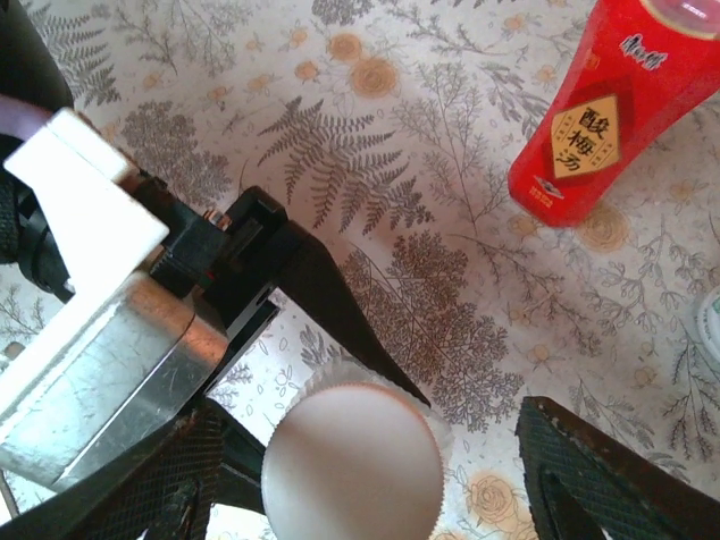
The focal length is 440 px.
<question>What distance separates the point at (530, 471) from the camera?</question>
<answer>approx. 0.088 metres</answer>
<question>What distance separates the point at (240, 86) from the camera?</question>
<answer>approx. 0.375 metres</answer>
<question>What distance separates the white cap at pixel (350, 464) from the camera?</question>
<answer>approx. 0.094 metres</answer>
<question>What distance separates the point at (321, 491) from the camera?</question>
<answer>approx. 0.093 metres</answer>
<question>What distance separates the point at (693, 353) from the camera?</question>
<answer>approx. 0.290 metres</answer>
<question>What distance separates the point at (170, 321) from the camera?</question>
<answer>approx. 0.084 metres</answer>
